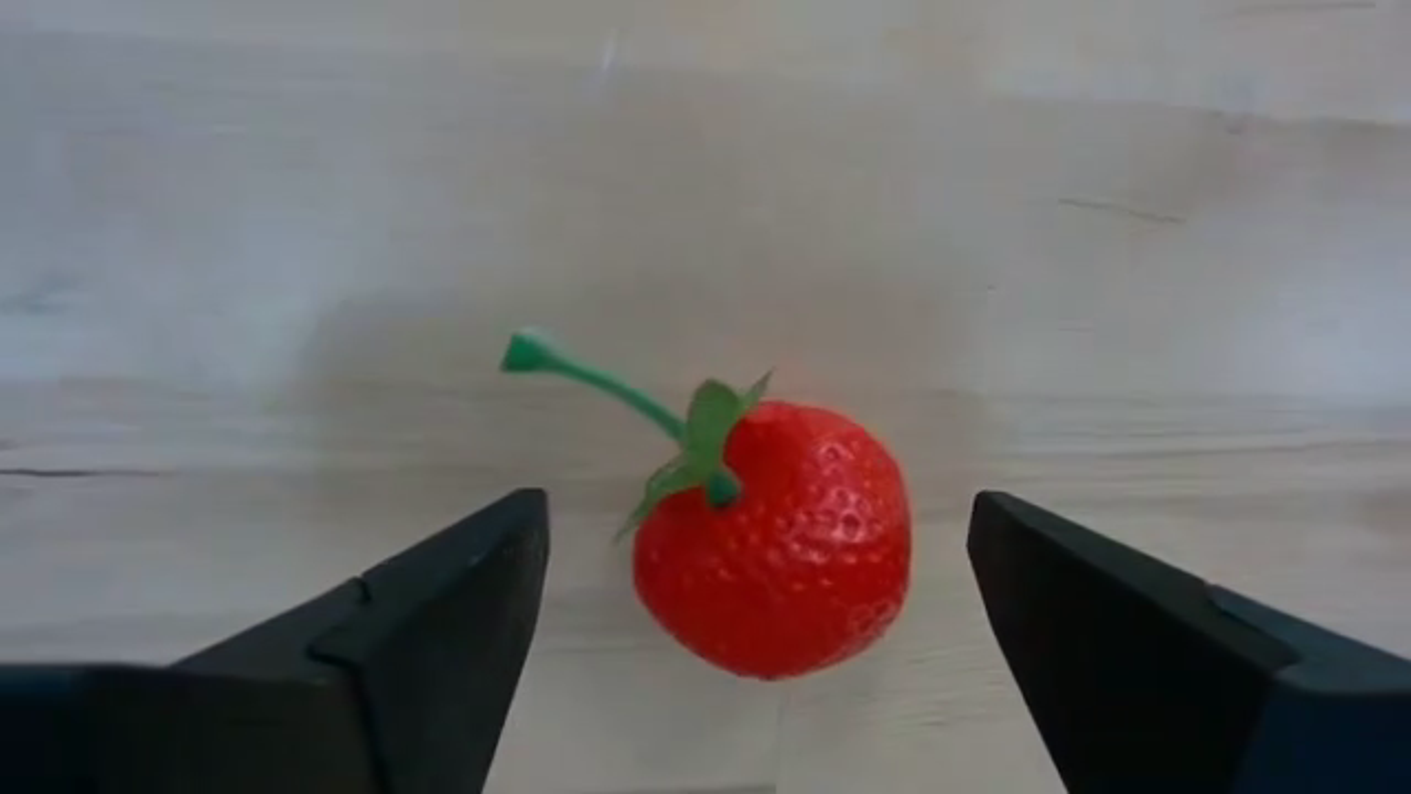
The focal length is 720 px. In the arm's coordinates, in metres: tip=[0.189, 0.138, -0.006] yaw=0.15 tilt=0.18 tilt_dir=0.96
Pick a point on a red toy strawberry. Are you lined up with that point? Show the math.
Red toy strawberry: pixel (772, 517)
Where the gripper would land: (777, 528)
Error right in the image ≈ -0.002 m
Error up in the image ≈ 0.005 m
Image right, in the arm's axes = (cos(yaw), sin(yaw)) = (cos(0.15), sin(0.15)) = (0.989, 0.149)
Image up, in the arm's axes = (-sin(yaw), cos(yaw)) = (-0.149, 0.989)
Move = error right × image right + error up × image up = -0.002 × (0.989, 0.149) + 0.005 × (-0.149, 0.989) = (-0.003, 0.005) m
Target = tip + move = (0.189, 0.138) + (-0.003, 0.005) = (0.186, 0.143) m
Distance to move = √((-0.003)² + 0.005²) = 0.006 m
Lined up (within 0.02 m)? 0.006 < 0.02, so yes
